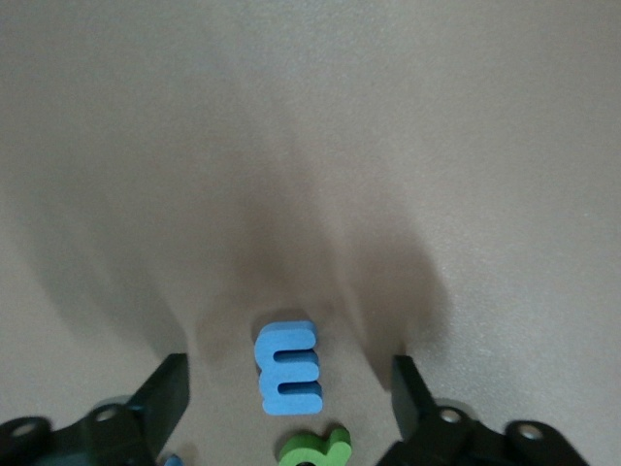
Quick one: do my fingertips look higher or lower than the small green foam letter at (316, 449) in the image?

higher

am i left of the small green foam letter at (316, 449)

yep

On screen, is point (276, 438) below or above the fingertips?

below

